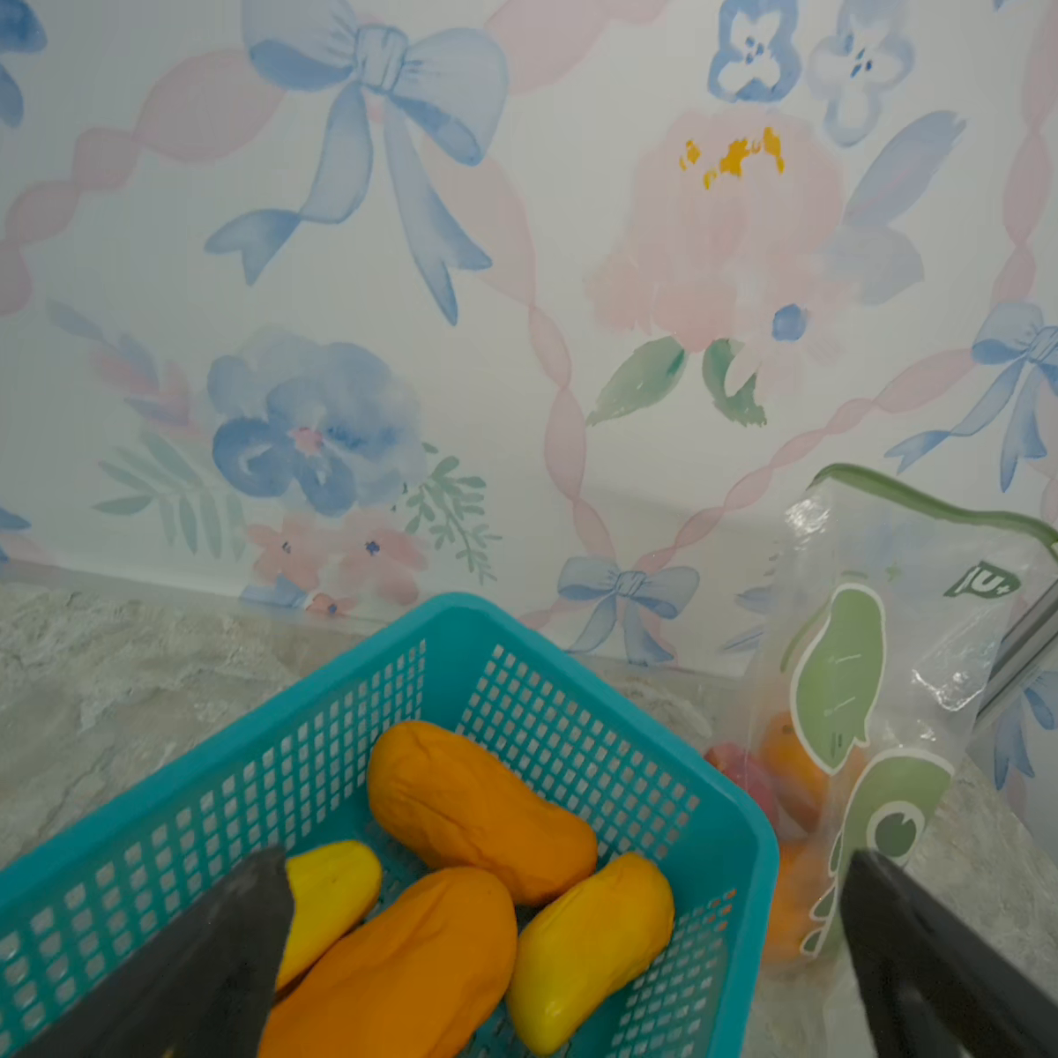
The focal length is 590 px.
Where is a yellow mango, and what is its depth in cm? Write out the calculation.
Location: (596, 938)
Endpoints: (510, 1016), (663, 877)
Apparent size = √((663 − 510)² + (1016 − 877)²) = 207 px
Real size ≈ 11.1 cm
Distance from the camera = focal length × real size ÷ apparent size = 590 × 11.1 ÷ 207 = 31.6 cm
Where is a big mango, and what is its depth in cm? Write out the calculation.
Location: (455, 806)
Endpoints: (374, 747), (568, 888)
Apparent size = √((568 − 374)² + (888 − 747)²) = 240 px
Real size ≈ 14.0 cm
Distance from the camera = focal length × real size ÷ apparent size = 590 × 14.0 ÷ 240 = 34.4 cm
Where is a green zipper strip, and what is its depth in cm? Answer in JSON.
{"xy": [860, 479], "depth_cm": 34.1}
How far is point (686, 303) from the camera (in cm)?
44.3
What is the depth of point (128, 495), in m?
0.439
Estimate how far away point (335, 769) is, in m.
0.350
